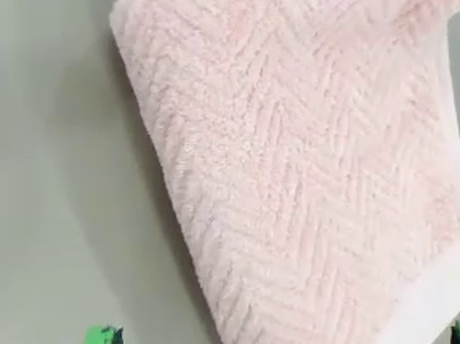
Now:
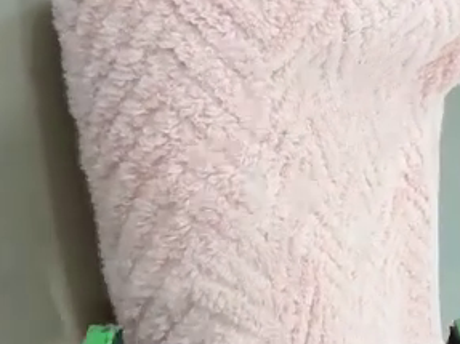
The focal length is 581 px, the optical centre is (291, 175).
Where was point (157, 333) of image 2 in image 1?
[189, 217]
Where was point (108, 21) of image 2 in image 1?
[136, 44]
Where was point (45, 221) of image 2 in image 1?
[131, 159]
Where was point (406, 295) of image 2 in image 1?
[425, 197]
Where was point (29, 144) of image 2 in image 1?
[116, 115]
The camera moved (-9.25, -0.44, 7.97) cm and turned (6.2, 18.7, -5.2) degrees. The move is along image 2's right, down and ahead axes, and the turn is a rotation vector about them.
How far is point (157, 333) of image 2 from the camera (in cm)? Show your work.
In image 1: (189, 217)
Lens distortion: too large to triangulate
Depth ≈ 14.5 cm
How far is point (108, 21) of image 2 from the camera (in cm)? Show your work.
In image 1: (136, 44)
Lens distortion: too large to triangulate
Depth ≈ 12.9 cm
